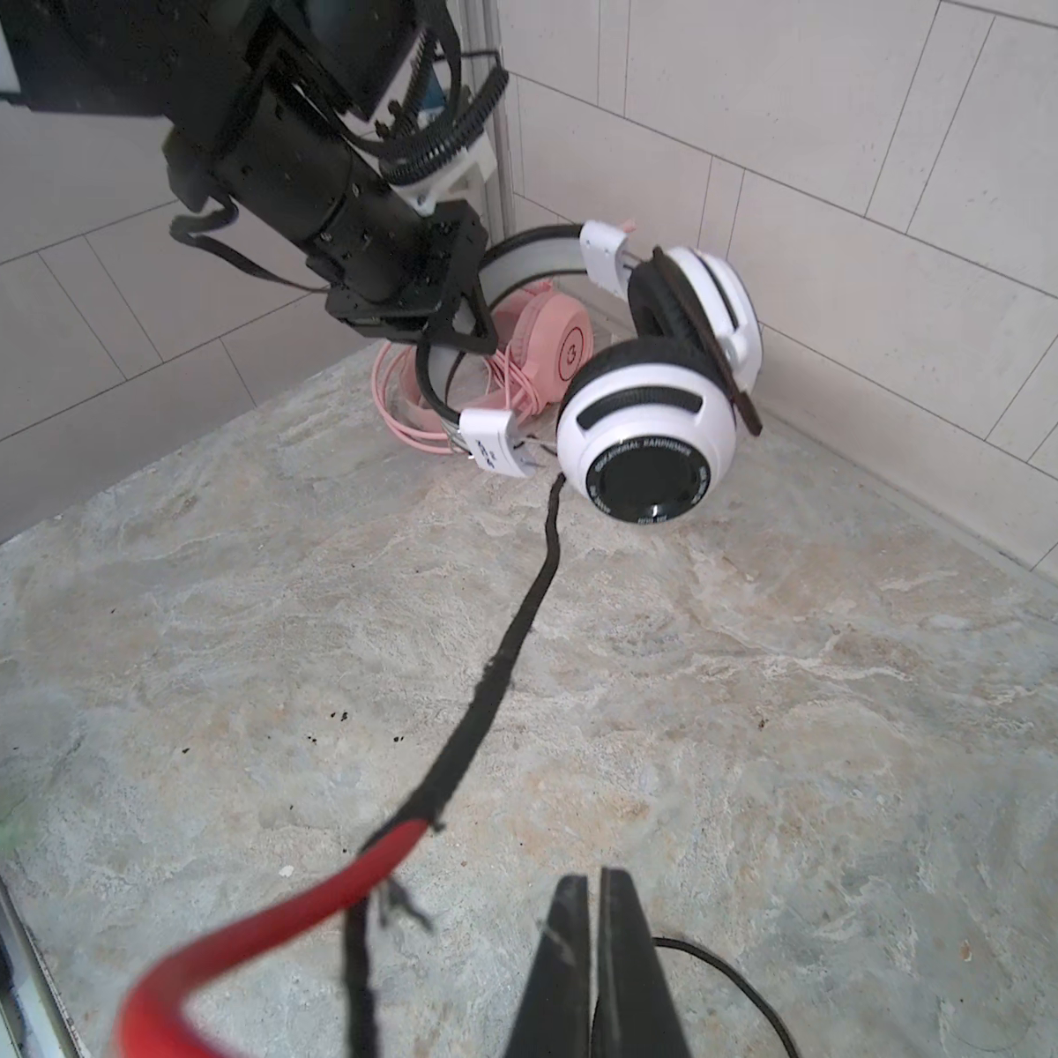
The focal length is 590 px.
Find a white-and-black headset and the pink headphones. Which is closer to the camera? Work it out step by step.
White-and-black headset: pixel (655, 402), depth ≈ 29.8 cm
Pink headphones: pixel (544, 317), depth ≈ 57.4 cm
Depths: 29.8 < 57.4
Closer: white-and-black headset
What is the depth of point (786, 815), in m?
0.423
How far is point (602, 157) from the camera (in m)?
0.655
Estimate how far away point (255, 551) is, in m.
0.537
